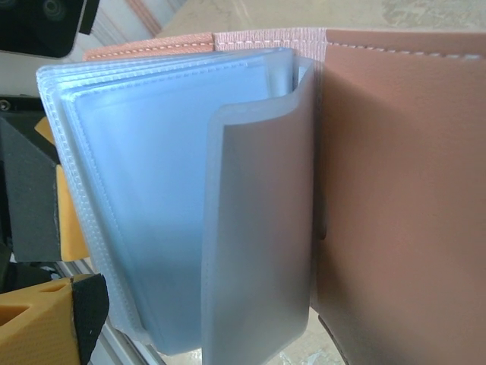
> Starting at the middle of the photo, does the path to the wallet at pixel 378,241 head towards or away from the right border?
towards
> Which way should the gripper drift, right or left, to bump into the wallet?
right
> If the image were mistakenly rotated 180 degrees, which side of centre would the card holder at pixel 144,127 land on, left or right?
right
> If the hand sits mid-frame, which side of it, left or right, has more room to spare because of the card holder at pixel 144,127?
right
